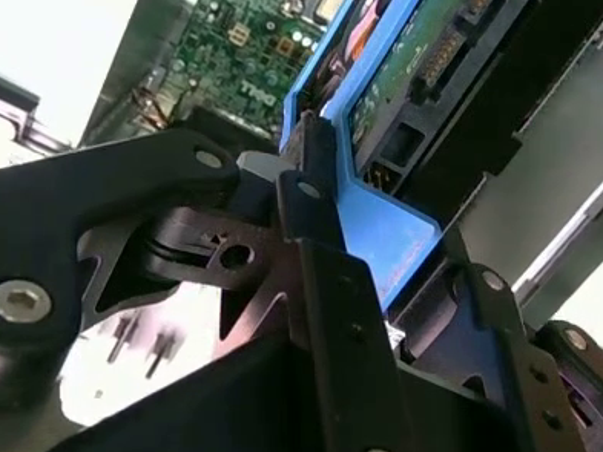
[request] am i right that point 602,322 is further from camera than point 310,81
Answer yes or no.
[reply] yes
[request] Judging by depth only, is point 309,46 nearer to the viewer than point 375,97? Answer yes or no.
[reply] no
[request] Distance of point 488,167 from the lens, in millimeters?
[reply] around 132mm
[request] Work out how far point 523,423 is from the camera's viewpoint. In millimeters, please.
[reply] around 82mm
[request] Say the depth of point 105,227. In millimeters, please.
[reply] around 89mm
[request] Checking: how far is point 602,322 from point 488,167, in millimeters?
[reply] around 472mm
